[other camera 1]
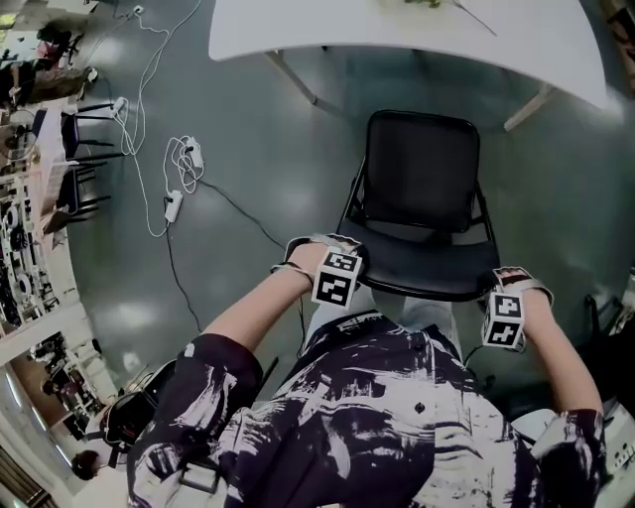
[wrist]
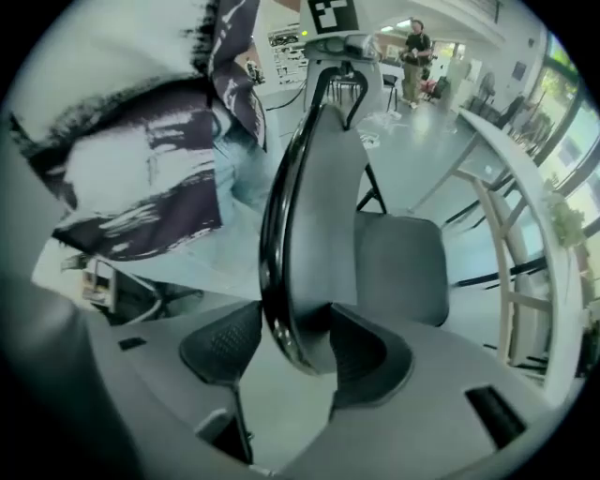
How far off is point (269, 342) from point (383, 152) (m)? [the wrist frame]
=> 2.02 m.
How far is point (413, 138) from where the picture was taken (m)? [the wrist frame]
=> 1.32 m.
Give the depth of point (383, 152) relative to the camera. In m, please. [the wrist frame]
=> 1.30 m.
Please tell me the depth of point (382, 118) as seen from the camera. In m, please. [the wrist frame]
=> 1.56 m.
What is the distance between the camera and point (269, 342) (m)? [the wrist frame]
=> 0.73 m.
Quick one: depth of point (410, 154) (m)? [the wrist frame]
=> 1.23 m.
